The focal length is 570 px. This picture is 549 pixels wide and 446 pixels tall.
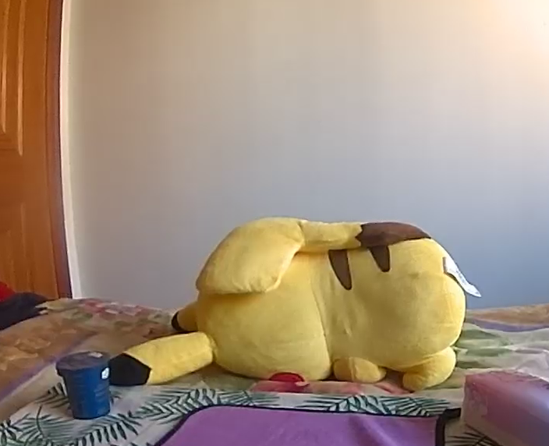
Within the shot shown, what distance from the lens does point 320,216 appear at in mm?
1719

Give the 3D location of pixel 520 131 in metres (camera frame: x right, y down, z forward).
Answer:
(0.679, -0.277, 1.520)

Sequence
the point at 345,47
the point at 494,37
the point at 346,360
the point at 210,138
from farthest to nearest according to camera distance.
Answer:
1. the point at 210,138
2. the point at 345,47
3. the point at 494,37
4. the point at 346,360

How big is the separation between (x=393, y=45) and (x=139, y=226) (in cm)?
98.7

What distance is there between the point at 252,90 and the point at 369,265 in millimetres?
1135

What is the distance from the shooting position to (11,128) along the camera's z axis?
1713 millimetres

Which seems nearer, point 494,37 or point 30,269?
point 494,37

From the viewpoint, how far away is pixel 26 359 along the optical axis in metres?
0.781

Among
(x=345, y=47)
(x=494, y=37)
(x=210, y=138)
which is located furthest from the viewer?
(x=210, y=138)

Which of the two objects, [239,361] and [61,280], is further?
[61,280]

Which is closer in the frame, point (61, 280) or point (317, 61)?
point (317, 61)

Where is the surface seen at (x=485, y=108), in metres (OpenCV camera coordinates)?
(0.581, -0.339, 1.546)

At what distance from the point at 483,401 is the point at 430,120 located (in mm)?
1224

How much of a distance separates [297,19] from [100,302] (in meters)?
1.038

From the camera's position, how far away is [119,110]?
1.896 m

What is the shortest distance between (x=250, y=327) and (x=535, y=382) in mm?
368

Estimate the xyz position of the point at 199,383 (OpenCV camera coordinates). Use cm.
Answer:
(-10.0, 20.0, 71.5)

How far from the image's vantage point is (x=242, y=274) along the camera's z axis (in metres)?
0.723

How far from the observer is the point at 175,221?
6.128 feet

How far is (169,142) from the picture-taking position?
184.8 centimetres

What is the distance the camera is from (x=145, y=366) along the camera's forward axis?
69.5 centimetres

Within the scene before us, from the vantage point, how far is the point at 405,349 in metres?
0.693

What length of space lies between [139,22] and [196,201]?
2.138 feet
